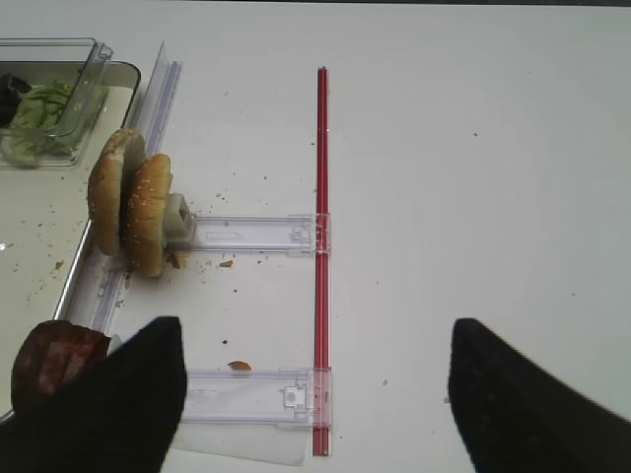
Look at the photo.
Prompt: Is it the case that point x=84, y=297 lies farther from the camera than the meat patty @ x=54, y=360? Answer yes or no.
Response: Yes

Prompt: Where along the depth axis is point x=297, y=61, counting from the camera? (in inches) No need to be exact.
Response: 20 in

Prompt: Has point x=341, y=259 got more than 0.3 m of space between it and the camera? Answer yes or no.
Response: Yes

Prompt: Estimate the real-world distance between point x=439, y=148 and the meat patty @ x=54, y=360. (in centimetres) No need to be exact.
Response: 34 cm

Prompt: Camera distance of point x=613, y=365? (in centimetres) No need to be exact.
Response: 32 cm

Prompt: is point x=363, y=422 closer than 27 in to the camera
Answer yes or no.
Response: Yes

